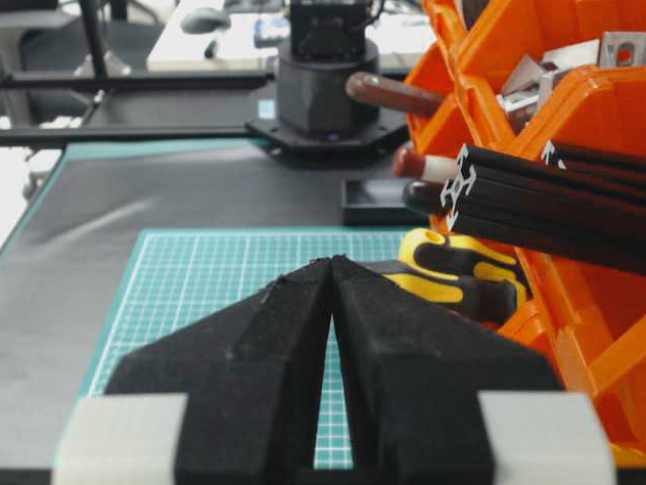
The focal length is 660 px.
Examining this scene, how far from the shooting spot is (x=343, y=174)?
2.199ft

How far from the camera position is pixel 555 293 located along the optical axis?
0.614 ft

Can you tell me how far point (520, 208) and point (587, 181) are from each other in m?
0.021

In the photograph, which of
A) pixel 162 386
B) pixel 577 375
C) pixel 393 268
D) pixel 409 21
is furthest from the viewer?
pixel 409 21

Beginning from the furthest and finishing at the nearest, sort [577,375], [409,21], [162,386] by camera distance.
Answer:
[409,21] → [577,375] → [162,386]

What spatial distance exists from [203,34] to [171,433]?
982mm

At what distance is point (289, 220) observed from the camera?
0.612m

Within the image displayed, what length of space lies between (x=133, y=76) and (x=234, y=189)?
0.986 feet

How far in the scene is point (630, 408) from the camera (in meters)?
0.158

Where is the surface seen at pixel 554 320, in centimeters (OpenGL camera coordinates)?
(6.4, -2.2, -18.4)

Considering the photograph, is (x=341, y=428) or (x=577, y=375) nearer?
(x=577, y=375)

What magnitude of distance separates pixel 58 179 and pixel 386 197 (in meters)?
0.333

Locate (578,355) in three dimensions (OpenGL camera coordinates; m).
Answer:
(0.064, -0.028, -0.166)

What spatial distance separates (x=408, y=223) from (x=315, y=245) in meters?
0.089

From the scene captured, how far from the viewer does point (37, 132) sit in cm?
74.1

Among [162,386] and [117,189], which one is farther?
[117,189]

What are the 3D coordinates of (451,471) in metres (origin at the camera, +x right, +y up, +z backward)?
(0.013, -0.024, -0.069)

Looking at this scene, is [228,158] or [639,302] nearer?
[639,302]

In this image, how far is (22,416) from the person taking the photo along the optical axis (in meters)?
0.442

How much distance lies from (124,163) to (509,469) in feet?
2.212

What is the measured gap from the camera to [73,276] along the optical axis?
1.811ft

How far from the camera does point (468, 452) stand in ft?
0.234

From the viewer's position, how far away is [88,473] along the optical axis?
0.064 metres
